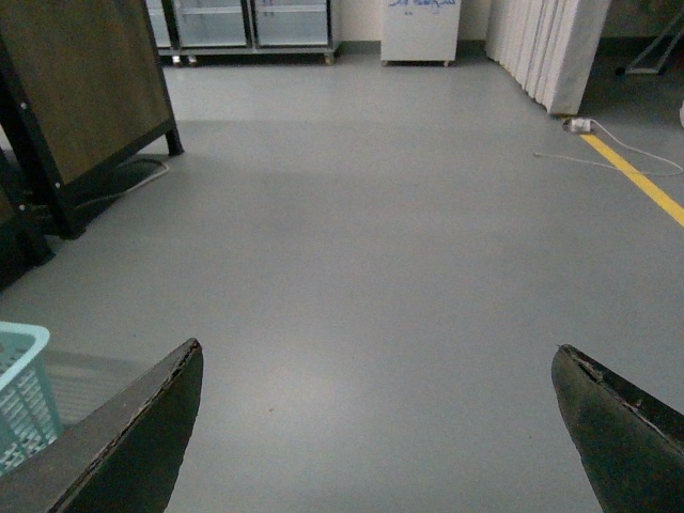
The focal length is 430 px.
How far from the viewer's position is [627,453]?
0.253ft

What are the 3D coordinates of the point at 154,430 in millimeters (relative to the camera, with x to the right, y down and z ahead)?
(-34, 31, 77)

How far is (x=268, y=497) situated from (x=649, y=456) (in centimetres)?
61.9

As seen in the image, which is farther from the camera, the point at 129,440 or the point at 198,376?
the point at 198,376

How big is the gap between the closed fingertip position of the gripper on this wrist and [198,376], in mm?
41

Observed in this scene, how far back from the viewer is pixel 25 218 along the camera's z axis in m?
1.048

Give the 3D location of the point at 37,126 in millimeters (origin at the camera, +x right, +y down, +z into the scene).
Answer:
(-765, -340, 1058)

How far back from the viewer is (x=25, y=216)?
1048mm

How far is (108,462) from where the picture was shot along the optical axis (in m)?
0.065

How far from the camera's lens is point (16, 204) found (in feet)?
3.364

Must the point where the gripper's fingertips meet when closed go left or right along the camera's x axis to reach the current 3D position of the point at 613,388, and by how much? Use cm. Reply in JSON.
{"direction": "right", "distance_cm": 4.5}

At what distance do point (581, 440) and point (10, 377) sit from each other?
0.637 m

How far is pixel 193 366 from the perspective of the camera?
0.305 ft

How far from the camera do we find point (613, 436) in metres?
0.080

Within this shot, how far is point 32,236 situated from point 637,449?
51.32 inches

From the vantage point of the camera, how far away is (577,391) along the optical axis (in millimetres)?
90

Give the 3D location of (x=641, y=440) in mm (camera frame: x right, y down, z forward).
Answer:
(52, 31, 74)

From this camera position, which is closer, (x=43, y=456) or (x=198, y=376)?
(x=43, y=456)

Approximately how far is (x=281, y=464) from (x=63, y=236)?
96.7cm

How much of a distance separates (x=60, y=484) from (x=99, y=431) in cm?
1.0

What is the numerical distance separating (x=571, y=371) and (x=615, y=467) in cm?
2.0

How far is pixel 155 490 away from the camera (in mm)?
79

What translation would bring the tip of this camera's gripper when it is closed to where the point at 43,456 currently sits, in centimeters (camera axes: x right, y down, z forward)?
(-5.3, 0.7, -3.6)
